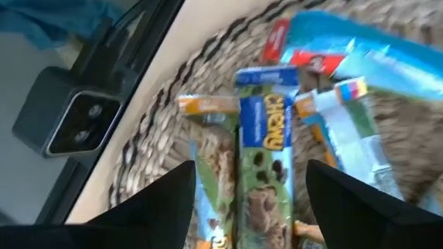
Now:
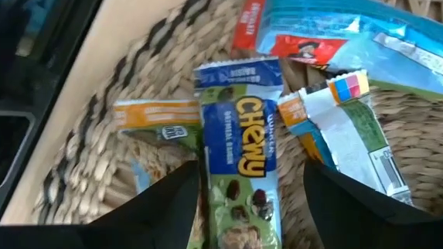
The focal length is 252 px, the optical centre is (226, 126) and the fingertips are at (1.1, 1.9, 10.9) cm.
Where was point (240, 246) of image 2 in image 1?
[261, 200]
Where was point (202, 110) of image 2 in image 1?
[239, 101]
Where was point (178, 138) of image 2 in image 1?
[220, 121]
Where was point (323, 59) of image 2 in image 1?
[330, 68]
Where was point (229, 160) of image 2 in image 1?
[256, 137]
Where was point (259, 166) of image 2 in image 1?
[278, 142]
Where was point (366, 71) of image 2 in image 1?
[364, 78]
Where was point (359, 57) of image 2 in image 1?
[357, 67]
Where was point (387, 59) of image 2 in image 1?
[377, 70]
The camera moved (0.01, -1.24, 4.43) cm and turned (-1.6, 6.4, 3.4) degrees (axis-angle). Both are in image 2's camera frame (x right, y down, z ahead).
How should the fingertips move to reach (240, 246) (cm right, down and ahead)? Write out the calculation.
In image 1: (261, 200)
Lens distortion: small
Corrected for the turn = (261, 200) rotated by (1.6, -6.4, -3.4) degrees = (237, 190)
Disparity in y = 190 − 246 = -56 px
Pixels from centre = 190 − 126 = 64 px
Depth = (focal length × move down − pixels from centre × move ahead) ÷ disparity = (252 × (-1.24) − 64 × 4.43) ÷ (-56) = (-312.48 − 283.52) ÷ (-56) = -596 ÷ (-56) = 10.6 cm
Right of the camera = (x − centre x) × depth ÷ focal length = (240 − 226) × 10.6 ÷ 252 = 0.6 cm
Down from the camera = (y − centre y) × depth ÷ focal length = (246 − 126) × 10.6 ÷ 252 = 5.0 cm
From the fingertips = (right, down, depth) − fingertips = (0.6, 5.0, 10.6) − (1.1, 1.9, 10.9) = (-0.5, 3.1, -0.3) cm
If I closed now, would that point be between the fingertips? no
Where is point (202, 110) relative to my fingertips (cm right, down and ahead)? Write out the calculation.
In image 1: (239, 101)
Lens distortion: small
Corrected for the turn = (239, 101) rotated by (1.6, -6.4, -3.4) degrees = (209, 94)
Disparity in y = 94 − 110 = -16 px
Pixels from centre = 94 − 126 = -32 px
Depth = (focal length × move down − pixels from centre × move ahead) ÷ disparity = (252 × (-1.24) − (-32) × 4.43) ÷ (-16) = (-312.48 − (-141.76)) ÷ (-16) = -170.72 ÷ (-16) = 10.7 cm
Right of the camera = (x − centre x) × depth ÷ focal length = (202 − 226) × 10.7 ÷ 252 = -1.0 cm
Down from the camera = (y − centre y) × depth ÷ focal length = (110 − 126) × 10.7 ÷ 252 = -0.7 cm
From the fingertips = (right, down, depth) − fingertips = (-1.0, -0.7, 10.7) − (1.1, 1.9, 10.9) = (-2.1, -2.6, -0.2) cm
If I closed now, would that point be between the fingertips? no
